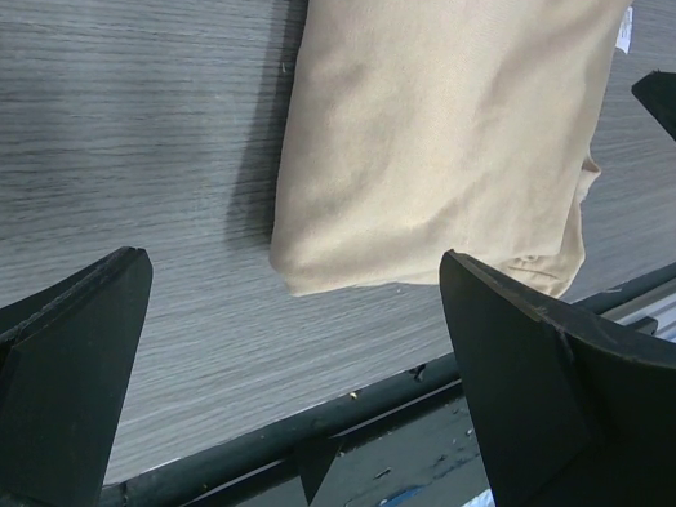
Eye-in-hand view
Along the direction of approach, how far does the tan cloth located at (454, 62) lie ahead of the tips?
~107 mm.
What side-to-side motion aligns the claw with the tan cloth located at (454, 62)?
70 mm to the right.
